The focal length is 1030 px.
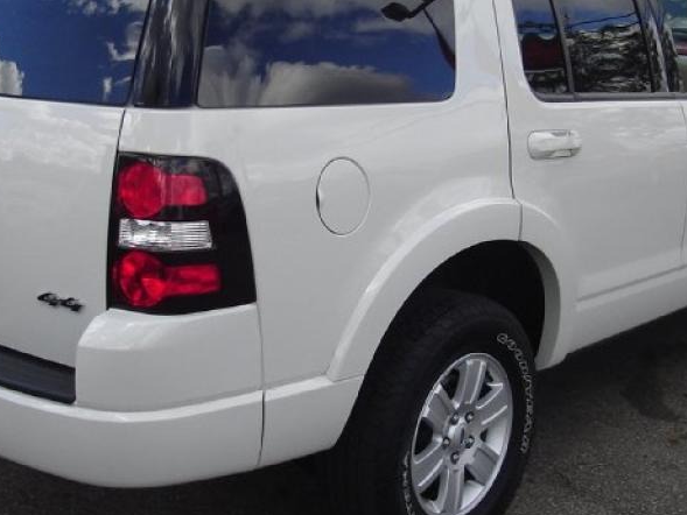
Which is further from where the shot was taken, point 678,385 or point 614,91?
point 678,385

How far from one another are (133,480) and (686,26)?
2798 millimetres

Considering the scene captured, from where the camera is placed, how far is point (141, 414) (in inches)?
88.3

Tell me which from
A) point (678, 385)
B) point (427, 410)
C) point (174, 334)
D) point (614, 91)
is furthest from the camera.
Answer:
point (678, 385)

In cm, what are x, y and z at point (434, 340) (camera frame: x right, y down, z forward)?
(24, 22, 272)

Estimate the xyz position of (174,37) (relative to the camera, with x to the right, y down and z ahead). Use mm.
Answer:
(-373, -485, 2243)

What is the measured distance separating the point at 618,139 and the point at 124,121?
1786 mm

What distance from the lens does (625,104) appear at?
3.43 meters

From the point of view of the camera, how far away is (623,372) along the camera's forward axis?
183 inches

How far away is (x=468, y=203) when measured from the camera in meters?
2.79

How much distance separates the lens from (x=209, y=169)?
222cm

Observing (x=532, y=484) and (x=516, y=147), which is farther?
(x=532, y=484)

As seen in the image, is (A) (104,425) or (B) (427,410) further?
(B) (427,410)

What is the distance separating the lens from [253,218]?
2284 millimetres

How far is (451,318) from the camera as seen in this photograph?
9.16 ft

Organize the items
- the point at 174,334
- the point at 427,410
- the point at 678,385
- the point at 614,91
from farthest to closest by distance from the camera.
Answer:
the point at 678,385
the point at 614,91
the point at 427,410
the point at 174,334

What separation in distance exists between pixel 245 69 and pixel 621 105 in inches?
61.9

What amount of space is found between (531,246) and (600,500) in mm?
919

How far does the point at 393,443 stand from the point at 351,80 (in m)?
0.92

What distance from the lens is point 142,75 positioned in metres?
2.24

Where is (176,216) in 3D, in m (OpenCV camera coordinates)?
(-0.36, -0.09, 2.21)

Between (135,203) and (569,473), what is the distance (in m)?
2.04

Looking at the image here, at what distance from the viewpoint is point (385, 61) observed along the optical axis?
264 centimetres
